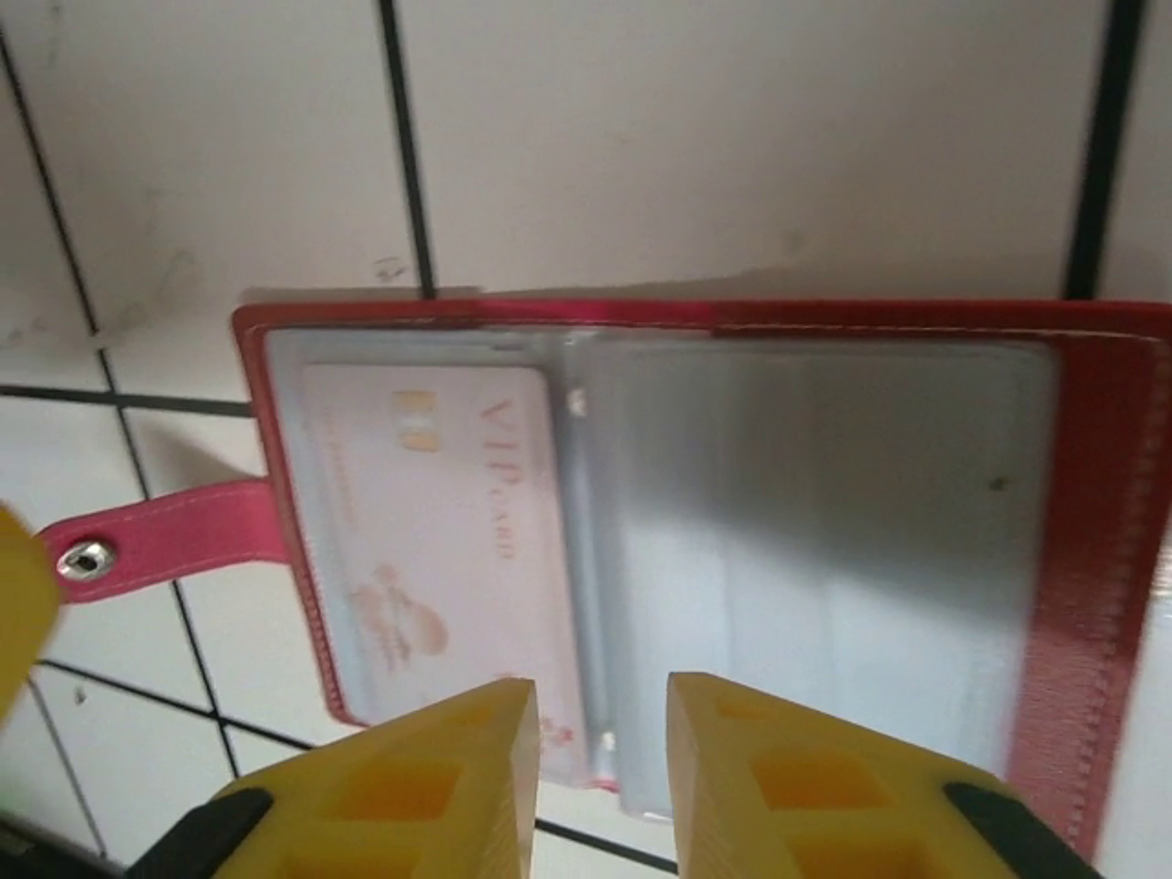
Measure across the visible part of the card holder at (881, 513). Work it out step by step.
Physical size ~ 18.0 cm
Opposite edges: (186, 496), (1149, 582)
Apparent size = sqrt((1149 - 186)**2 + (582 - 496)**2) = 967 px
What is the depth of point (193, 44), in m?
0.132
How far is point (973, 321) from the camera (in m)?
0.093
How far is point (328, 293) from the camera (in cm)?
14.0
